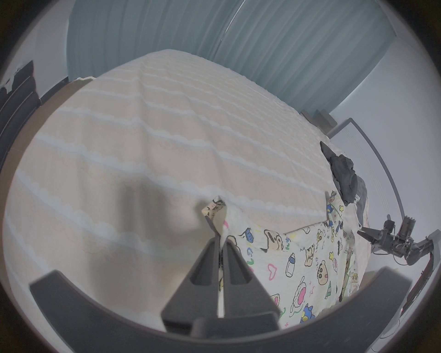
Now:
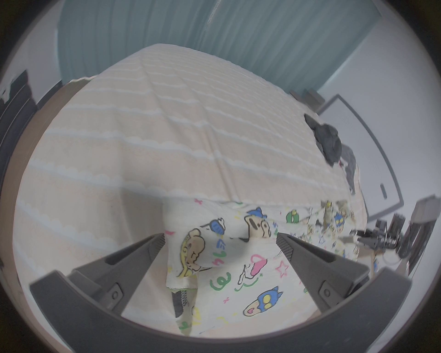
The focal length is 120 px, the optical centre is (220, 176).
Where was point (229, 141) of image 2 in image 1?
[251, 218]
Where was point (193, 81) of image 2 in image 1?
[203, 103]
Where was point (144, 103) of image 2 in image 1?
[126, 144]
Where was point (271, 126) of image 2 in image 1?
[295, 171]
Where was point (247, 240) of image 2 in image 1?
moved
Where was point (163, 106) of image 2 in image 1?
[154, 152]
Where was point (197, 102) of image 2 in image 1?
[207, 143]
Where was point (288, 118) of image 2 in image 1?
[308, 152]
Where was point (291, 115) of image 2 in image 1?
[310, 146]
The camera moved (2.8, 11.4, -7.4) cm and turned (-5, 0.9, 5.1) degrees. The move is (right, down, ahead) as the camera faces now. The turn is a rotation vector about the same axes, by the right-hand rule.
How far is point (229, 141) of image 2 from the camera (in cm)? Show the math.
Match in image 1: (251, 218)
Lens distortion: small
Without the rotation = (251, 218) rotated by (5, -0.9, -5.1) degrees = (251, 204)
Disparity in y = 204 - 141 = 63 px
Pixels from centre = 204 - 176 = 28 px
Depth = (focal length · move down - pixels from centre · move ahead) / disparity = (120 · 11.4 - 28 · (-7.4)) / 63 = (1368 - (-207.2)) / 63 = 1575.2 / 63 = 25.0 cm
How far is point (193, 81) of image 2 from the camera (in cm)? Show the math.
Match in image 1: (203, 103)
Lens distortion: too large to triangulate
Estimated depth ≈ 32.3 cm
